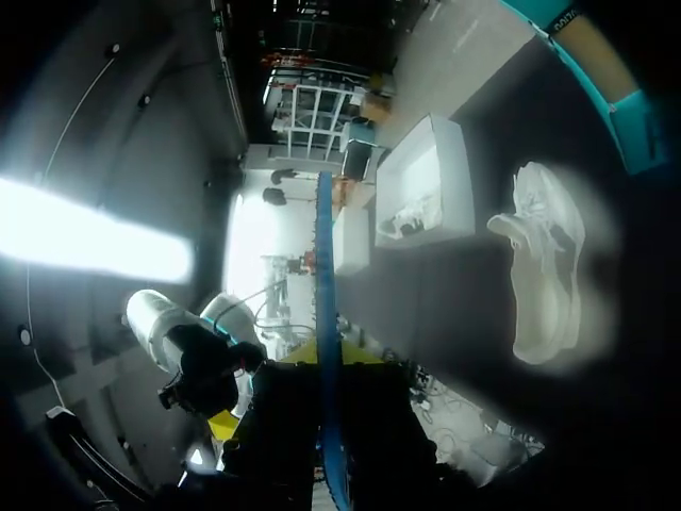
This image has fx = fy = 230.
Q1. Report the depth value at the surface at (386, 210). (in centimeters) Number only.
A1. 71.4

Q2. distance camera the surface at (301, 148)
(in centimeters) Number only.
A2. 467.9

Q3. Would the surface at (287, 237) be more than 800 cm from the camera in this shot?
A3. No.

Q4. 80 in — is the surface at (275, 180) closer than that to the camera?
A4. No.

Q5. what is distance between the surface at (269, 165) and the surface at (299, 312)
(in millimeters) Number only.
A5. 3201

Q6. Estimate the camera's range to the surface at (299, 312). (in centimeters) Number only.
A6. 422.9

